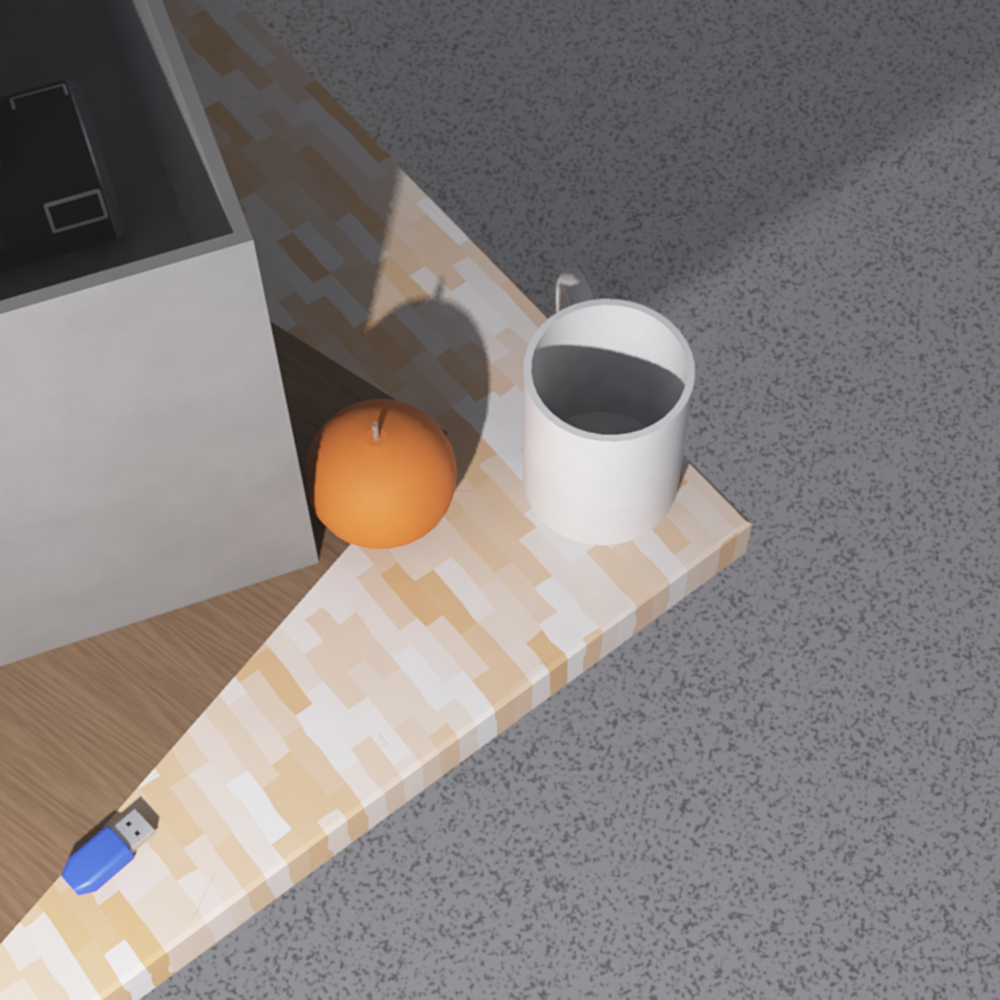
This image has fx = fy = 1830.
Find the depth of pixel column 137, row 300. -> 58.3 cm
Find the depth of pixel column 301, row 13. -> 211.2 cm
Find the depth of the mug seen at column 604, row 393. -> 78.9 cm
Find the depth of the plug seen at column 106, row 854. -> 69.7 cm
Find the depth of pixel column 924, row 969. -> 155.9 cm
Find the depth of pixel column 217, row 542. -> 72.7 cm
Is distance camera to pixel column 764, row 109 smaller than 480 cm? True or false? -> True
